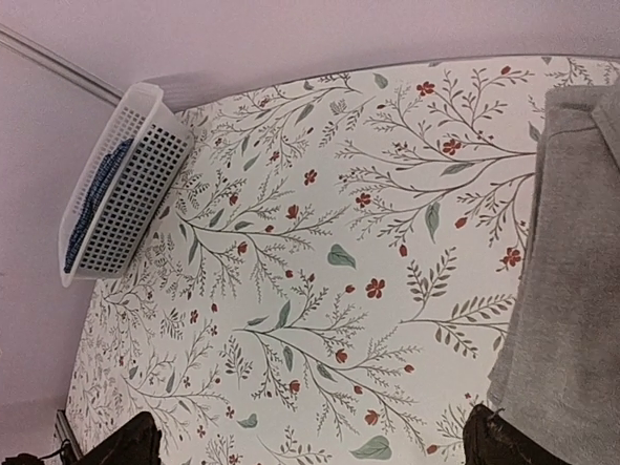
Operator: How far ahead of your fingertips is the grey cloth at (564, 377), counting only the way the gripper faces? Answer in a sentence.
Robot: Looking down the gripper's axis, the fingertips are behind the grey cloth at (564, 377) by 0.019 metres.
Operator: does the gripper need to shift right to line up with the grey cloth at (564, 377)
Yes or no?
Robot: yes
